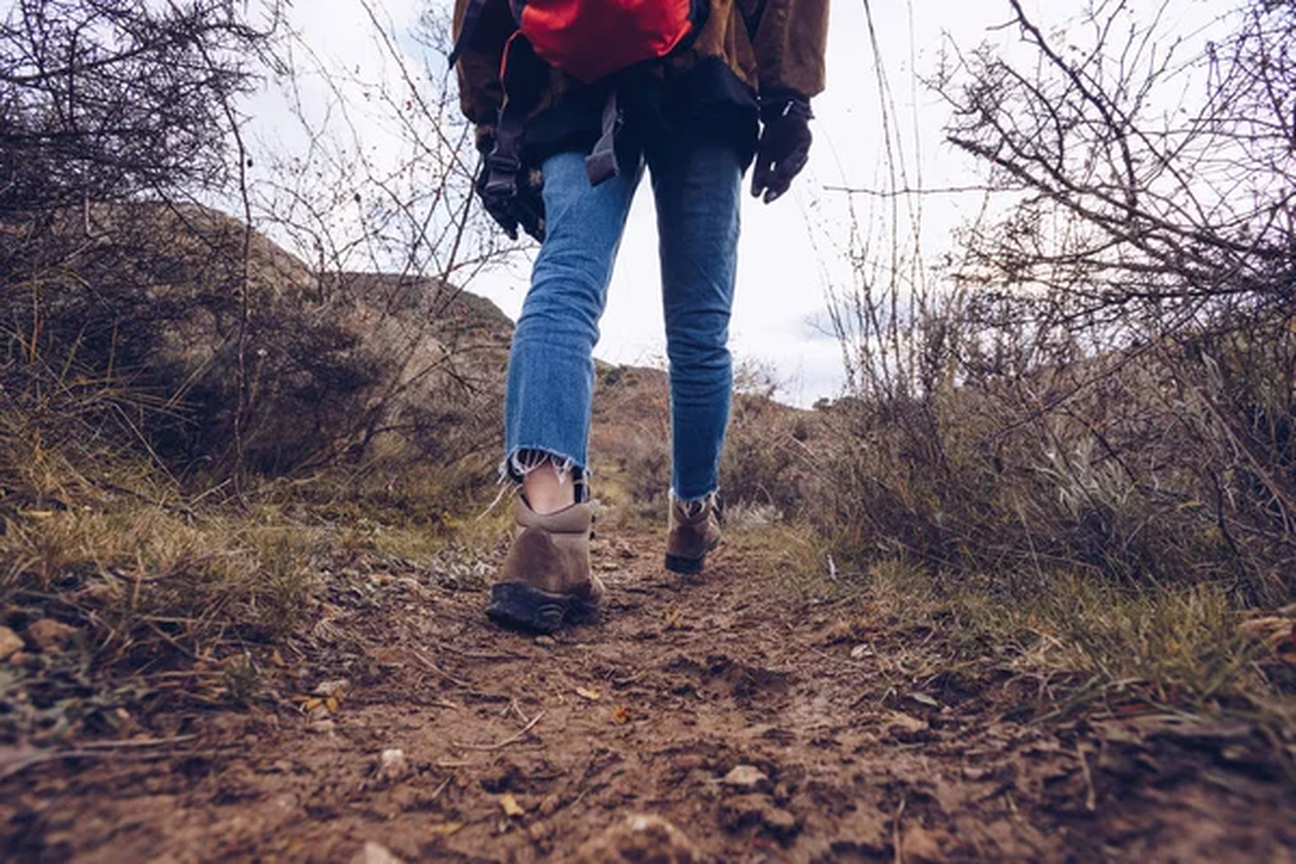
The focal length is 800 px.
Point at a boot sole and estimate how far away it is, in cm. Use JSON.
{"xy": [534, 608], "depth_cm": 92.8}
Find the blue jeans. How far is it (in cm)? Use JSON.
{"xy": [584, 301], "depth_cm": 97.2}
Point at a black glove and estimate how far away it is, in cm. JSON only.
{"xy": [780, 143], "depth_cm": 118.0}
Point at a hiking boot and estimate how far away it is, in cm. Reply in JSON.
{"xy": [547, 571], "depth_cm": 93.8}
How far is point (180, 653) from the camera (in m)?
0.668
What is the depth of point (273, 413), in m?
1.478
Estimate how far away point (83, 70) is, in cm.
113.8
